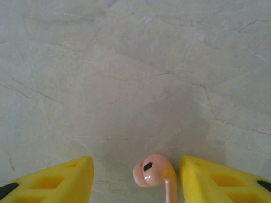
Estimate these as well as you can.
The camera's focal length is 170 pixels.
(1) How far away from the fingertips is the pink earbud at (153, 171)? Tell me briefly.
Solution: About 10 mm.
